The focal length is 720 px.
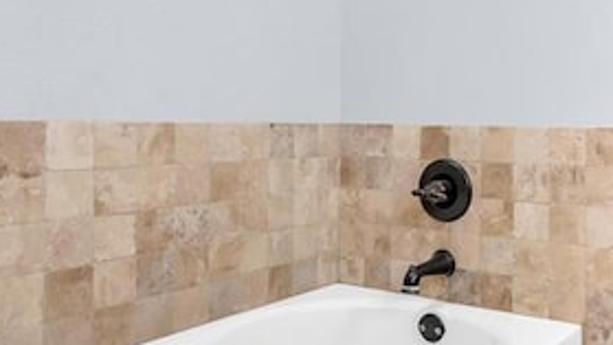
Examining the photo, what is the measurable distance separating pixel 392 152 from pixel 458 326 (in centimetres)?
55

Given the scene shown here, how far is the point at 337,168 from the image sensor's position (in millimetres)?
2207

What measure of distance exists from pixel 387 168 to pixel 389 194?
77 millimetres

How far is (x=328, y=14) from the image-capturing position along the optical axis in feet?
7.12

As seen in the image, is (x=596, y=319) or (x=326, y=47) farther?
(x=326, y=47)

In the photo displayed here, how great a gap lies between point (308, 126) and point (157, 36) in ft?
1.80

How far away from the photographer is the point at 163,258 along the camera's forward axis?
5.78ft

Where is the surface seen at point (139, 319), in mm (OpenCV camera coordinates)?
(-361, 329, 1730)

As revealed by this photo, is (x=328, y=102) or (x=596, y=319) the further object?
(x=328, y=102)

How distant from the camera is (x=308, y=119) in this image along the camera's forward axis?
212 centimetres

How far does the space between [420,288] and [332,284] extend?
0.98 feet

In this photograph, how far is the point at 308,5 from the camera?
83.0 inches

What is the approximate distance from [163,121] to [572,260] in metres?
1.03

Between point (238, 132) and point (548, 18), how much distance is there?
2.79ft

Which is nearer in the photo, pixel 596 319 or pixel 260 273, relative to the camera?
pixel 596 319

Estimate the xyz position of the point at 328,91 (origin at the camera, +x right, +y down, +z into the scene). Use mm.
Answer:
(72, -245, 2178)

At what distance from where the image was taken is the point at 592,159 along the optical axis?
5.44 ft

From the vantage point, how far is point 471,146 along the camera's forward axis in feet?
6.21

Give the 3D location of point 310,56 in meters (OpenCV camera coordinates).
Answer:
(0.02, -0.34, 2.12)

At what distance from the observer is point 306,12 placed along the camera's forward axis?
210 centimetres

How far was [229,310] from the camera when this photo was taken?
6.29 ft
